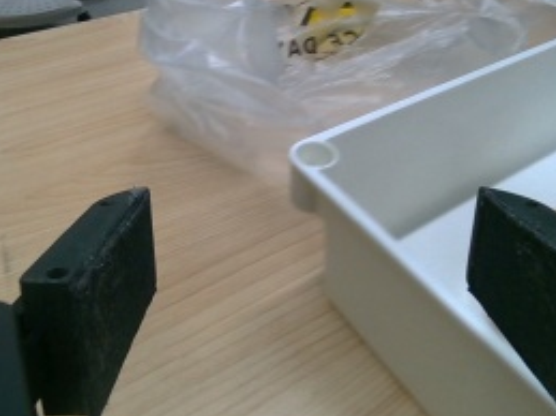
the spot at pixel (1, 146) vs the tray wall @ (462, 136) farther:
The spot at pixel (1, 146)
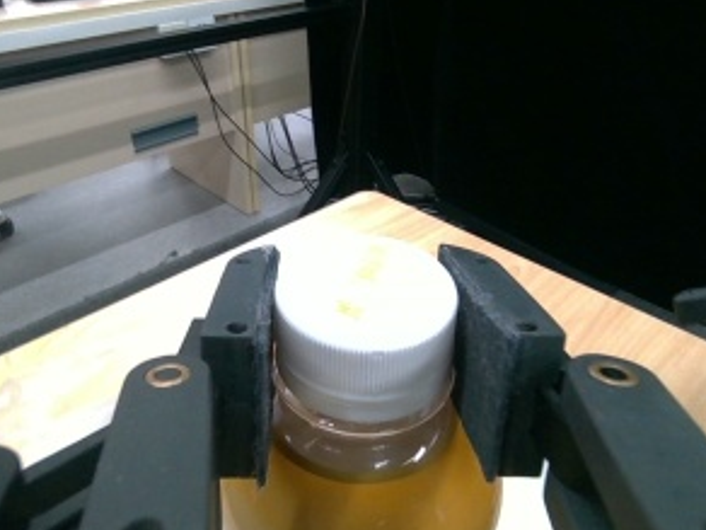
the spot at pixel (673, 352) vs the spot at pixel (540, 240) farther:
The spot at pixel (540, 240)
